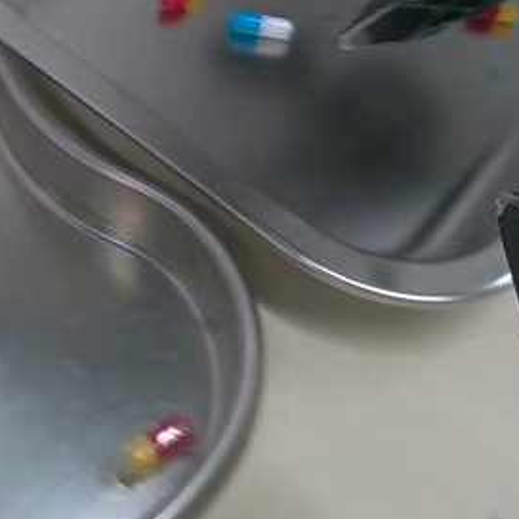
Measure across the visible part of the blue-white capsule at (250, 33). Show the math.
Physical size ≈ 2.3 cm
Edges: (227, 28), (290, 42)
Size in pixels = √((290 − 227)² + (42 − 28)²) = 65 px
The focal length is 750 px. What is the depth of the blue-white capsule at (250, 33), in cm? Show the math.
Distance = focal length × physical size ÷ size in pixels = 750 × 2.3 ÷ 65 = 26.5 cm
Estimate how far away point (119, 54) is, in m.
0.249
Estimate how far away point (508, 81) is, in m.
0.261
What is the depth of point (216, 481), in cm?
14.3
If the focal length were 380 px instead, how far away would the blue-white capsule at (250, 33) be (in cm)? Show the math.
Distance = focal length × physical size ÷ size in pixels = 380 × 2.3 ÷ 65 = 13.4 cm
